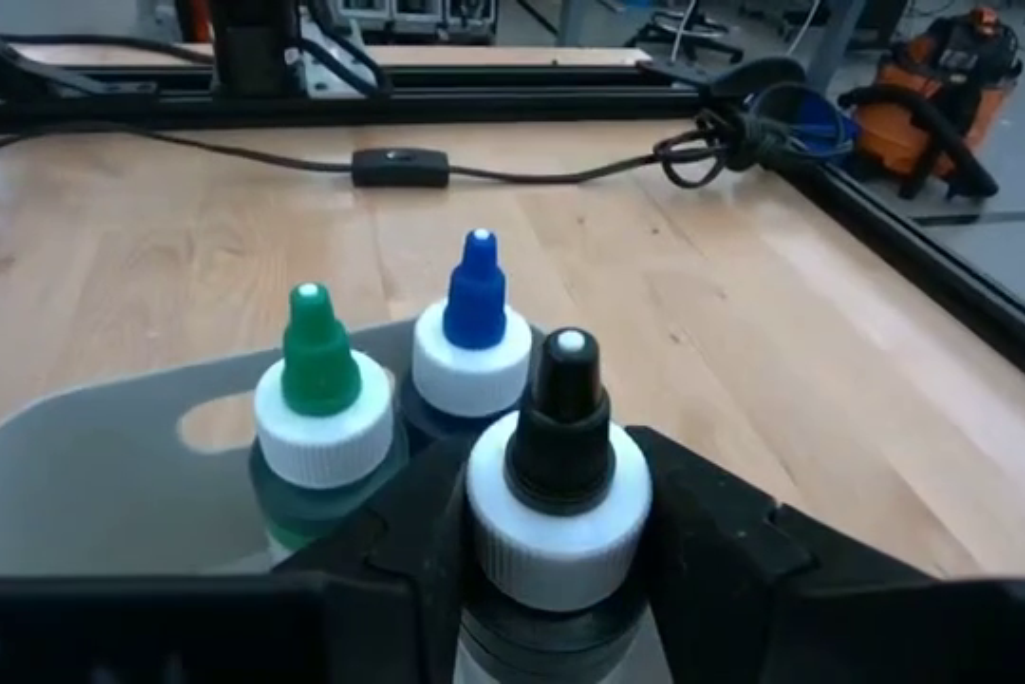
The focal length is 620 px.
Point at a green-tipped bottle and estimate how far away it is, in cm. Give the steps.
Position in the image: (319, 388)
Edge pixels: (257, 430), (390, 396)
Size in pixels = sqrt((390 - 257)^2 + (430 - 396)^2) = 137 px
Real size: about 2.6 cm
Distance = focal length * real size / size in pixels = 620 * 2.6 / 137 = 11.8 cm
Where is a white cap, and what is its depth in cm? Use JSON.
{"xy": [543, 559], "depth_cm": 8.2}
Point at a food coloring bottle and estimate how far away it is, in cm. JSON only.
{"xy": [557, 475], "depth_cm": 8.2}
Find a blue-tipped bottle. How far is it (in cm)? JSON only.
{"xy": [473, 342], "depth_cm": 13.1}
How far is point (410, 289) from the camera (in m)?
0.31
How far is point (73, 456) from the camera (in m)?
0.15
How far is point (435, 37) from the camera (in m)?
1.85
